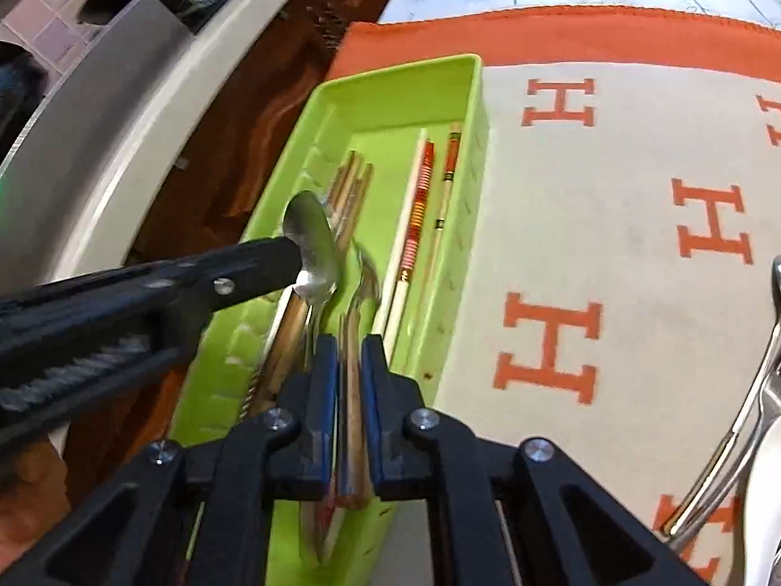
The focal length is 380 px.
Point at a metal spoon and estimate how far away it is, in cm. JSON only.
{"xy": [307, 224], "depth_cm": 19.4}
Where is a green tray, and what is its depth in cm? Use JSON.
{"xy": [375, 113], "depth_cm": 25.0}
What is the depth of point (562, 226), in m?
0.163
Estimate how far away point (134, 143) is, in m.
0.275
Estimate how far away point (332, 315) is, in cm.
20.1
